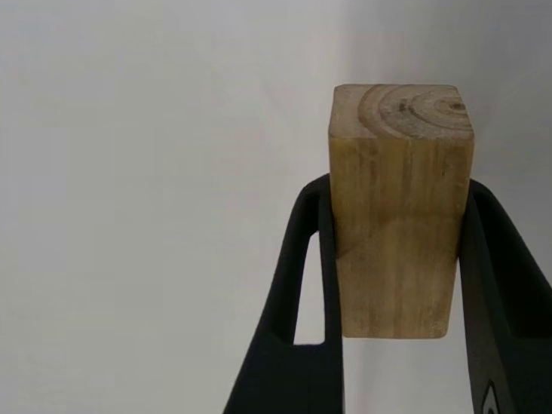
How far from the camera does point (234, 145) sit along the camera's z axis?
178 millimetres

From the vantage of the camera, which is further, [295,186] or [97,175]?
[97,175]

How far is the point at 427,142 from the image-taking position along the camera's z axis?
0.315ft

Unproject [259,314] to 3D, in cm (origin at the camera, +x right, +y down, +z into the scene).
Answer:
(-0.6, 4.6, 21.2)

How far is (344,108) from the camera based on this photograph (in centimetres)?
11.2

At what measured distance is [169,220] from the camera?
202mm

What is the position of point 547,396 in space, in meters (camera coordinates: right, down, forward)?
(0.038, 0.027, 0.062)

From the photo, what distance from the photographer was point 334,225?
0.112m

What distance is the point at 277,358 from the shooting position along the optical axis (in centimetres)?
7.6

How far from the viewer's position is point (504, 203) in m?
0.157

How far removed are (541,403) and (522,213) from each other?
11.0cm

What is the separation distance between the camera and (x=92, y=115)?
190mm

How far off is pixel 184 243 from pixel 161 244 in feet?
0.035

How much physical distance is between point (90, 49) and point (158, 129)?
3.3 centimetres

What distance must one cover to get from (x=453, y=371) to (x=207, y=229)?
0.118 metres

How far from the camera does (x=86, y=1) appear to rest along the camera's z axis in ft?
0.558

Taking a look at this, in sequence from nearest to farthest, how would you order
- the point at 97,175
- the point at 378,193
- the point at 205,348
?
the point at 378,193, the point at 97,175, the point at 205,348

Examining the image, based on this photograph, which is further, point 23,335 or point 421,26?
point 23,335

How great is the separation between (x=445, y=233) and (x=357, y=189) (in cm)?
2.3

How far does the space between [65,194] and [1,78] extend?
47 mm

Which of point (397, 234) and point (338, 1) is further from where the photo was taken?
point (338, 1)

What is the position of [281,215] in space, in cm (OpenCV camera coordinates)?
(0.3, 0.3, 18.6)

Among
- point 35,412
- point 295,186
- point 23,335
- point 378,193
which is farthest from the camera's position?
point 35,412
